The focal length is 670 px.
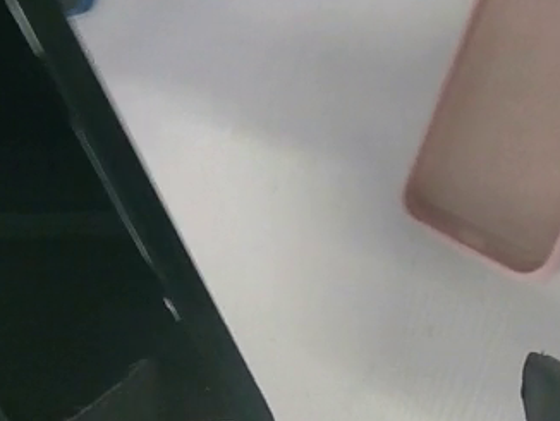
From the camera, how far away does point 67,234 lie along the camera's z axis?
0.455 feet

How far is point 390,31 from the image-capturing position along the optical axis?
0.990 feet

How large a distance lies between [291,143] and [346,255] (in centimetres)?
6.5

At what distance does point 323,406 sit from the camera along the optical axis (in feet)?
1.029

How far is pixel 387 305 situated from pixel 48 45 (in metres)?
0.196

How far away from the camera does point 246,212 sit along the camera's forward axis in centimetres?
36.0

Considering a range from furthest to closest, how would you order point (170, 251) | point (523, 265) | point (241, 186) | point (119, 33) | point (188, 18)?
point (119, 33) → point (188, 18) → point (241, 186) → point (523, 265) → point (170, 251)

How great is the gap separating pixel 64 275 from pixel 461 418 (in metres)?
0.185

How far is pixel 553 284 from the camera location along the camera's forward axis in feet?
0.791

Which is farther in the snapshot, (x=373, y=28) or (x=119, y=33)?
(x=119, y=33)

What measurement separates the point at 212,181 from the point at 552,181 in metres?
0.194

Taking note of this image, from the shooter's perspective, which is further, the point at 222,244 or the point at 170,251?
the point at 222,244

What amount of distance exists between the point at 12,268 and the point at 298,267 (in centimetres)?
19.9

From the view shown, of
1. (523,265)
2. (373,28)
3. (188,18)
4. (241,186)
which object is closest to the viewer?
(523,265)

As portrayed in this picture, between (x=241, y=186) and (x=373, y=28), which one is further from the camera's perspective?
(x=241, y=186)

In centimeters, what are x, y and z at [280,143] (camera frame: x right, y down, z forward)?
(0.1, -3.3, 34.5)

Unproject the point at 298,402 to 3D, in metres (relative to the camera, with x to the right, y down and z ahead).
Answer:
(0.009, 0.095, 0.325)

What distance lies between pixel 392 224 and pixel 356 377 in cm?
7.3

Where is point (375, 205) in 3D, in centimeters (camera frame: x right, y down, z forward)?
(4.3, -0.2, 30.1)

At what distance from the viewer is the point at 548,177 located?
24.5 centimetres

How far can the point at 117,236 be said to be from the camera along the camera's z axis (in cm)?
13.6

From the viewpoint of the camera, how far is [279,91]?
0.348 m

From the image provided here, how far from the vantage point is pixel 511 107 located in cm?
25.8
